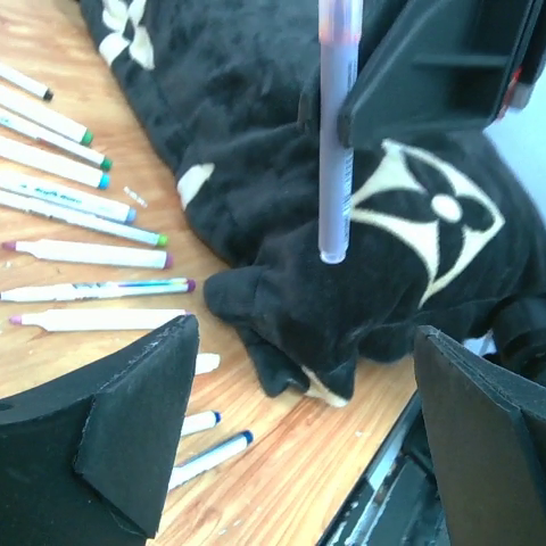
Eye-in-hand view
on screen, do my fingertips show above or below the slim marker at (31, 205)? Below.
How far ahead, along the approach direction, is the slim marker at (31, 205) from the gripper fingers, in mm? 152 mm.
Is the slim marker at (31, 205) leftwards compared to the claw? Yep.
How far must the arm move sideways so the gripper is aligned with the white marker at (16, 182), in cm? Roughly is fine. 21 cm to the left.
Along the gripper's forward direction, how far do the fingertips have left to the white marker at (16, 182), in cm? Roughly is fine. 17 cm.
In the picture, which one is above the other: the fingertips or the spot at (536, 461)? The fingertips.
